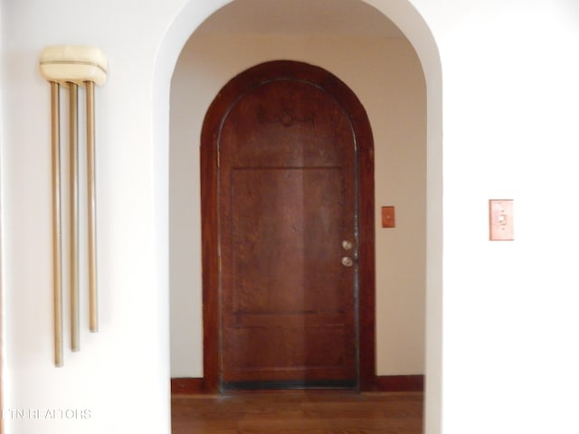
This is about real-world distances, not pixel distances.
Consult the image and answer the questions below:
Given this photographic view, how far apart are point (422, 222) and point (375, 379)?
1004mm

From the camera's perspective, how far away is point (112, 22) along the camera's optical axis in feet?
5.02

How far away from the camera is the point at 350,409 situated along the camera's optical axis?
9.49 feet

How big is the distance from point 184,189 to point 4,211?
1.57m

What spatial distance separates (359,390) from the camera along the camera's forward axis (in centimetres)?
312

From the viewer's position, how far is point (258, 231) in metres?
3.10

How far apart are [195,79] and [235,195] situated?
739 mm

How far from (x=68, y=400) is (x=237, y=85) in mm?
2054

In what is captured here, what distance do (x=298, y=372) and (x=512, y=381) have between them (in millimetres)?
1729

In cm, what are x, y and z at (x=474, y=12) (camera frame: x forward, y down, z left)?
(158, -63, -57)

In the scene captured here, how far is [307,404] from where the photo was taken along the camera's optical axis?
9.66 feet

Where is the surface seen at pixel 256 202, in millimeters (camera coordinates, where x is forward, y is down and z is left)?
(3092, -85, 200)

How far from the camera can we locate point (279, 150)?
308 cm

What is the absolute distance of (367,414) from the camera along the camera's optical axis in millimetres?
2824

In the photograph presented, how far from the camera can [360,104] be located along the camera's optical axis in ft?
10.2

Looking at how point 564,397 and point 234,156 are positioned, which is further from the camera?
point 234,156

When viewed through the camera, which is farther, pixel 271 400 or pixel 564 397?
pixel 271 400

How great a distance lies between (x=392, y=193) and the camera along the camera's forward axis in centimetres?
312

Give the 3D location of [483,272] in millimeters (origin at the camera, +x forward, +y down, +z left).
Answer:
(1593, 174, -607)

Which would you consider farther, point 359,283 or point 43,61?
point 359,283

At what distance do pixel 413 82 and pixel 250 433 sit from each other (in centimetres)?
223
